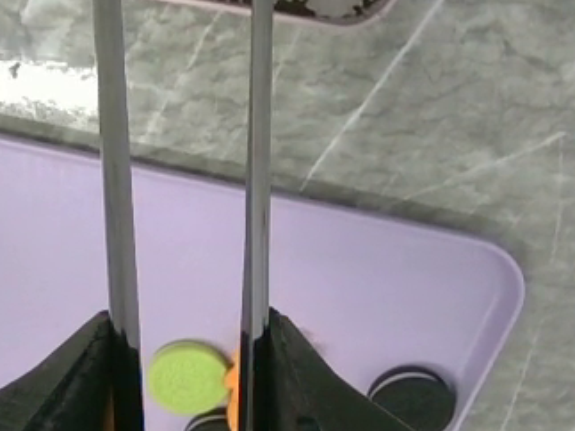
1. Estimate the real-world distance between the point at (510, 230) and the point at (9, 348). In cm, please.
26.0 cm.
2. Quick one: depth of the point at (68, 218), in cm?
32.4 cm.
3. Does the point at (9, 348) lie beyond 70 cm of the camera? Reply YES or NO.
NO.
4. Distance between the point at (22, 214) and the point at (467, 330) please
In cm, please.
23.0 cm.
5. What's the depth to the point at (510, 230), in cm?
34.7 cm.
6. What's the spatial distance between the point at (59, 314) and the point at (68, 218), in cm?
5.6 cm.
